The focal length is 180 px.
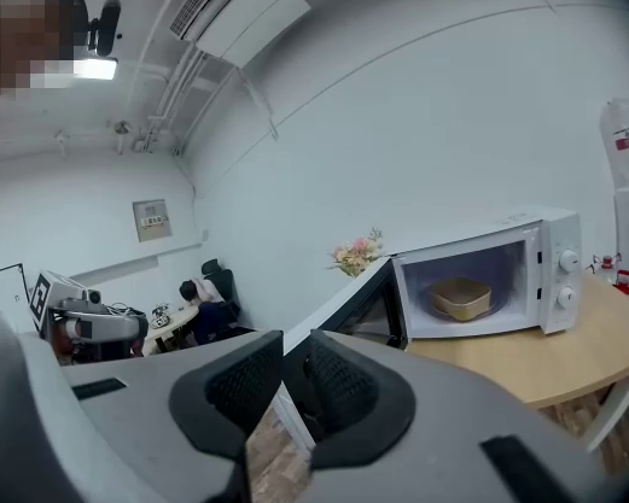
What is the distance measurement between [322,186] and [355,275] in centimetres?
91.2

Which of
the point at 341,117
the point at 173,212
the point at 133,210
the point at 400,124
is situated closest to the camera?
the point at 400,124

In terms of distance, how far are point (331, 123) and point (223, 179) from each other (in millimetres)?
1438

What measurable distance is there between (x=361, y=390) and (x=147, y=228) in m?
2.83

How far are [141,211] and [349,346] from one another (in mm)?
2888

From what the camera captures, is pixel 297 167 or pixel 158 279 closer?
pixel 297 167

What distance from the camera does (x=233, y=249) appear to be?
2.06 meters

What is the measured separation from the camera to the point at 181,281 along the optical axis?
2.13 m

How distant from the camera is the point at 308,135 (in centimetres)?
130.6

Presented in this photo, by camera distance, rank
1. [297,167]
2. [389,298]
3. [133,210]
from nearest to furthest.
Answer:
1. [389,298]
2. [297,167]
3. [133,210]

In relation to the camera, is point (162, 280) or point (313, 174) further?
point (162, 280)

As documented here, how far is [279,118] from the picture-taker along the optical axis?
1417 mm

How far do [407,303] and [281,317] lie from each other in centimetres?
163.5

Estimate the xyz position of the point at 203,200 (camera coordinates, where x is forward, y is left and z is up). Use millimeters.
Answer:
(2273, 1579, 719)

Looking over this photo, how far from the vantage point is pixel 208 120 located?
1920 millimetres

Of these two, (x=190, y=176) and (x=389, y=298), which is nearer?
(x=389, y=298)

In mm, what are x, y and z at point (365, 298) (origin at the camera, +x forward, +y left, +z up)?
(290, -82, -76)

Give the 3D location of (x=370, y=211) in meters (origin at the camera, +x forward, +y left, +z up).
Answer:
(1.200, -0.377, 0.266)

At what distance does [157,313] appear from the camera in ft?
4.01

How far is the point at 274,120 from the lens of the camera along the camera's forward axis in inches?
56.96

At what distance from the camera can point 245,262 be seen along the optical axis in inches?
77.77

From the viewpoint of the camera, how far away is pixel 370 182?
1.16m

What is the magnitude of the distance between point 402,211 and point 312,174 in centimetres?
72.8
